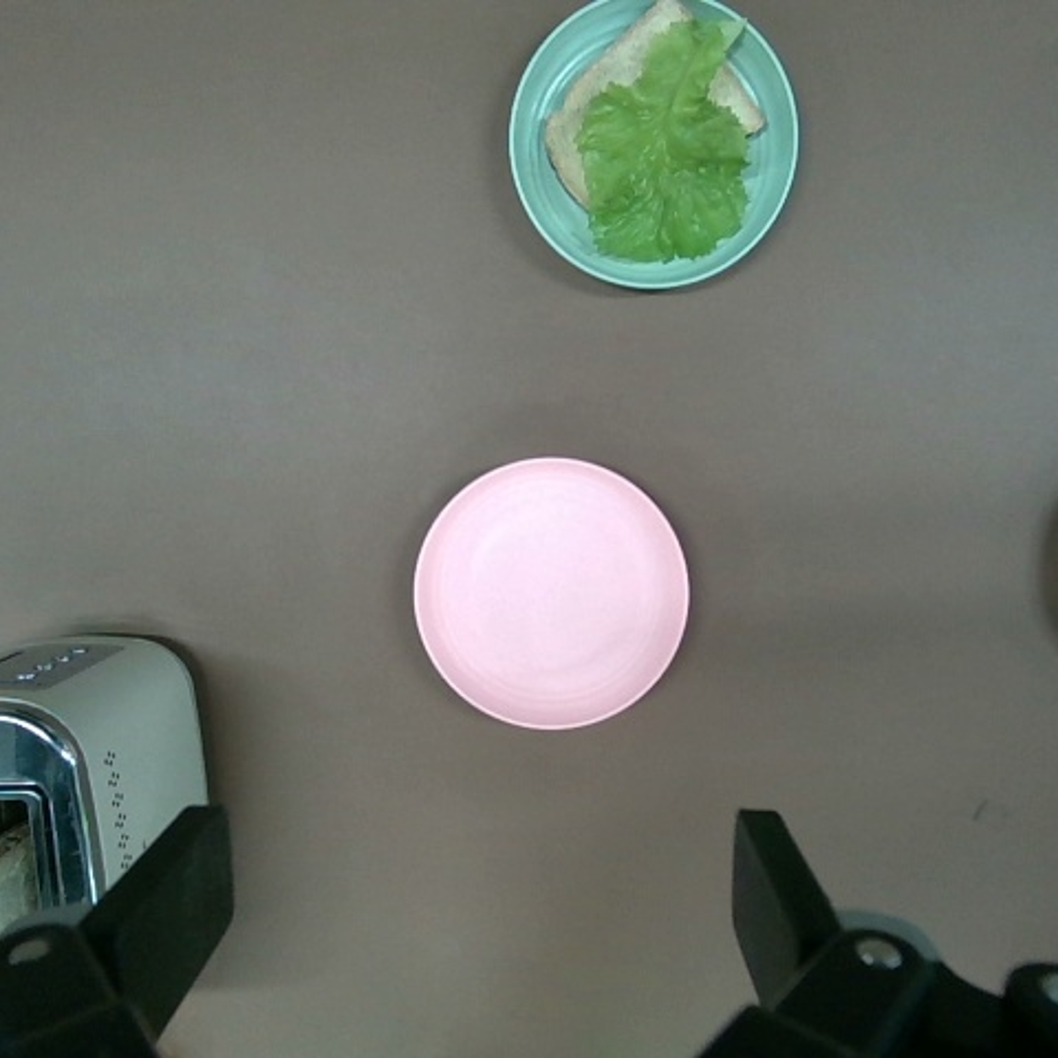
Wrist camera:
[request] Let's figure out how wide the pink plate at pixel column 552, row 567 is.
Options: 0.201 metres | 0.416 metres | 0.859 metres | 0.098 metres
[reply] 0.201 metres
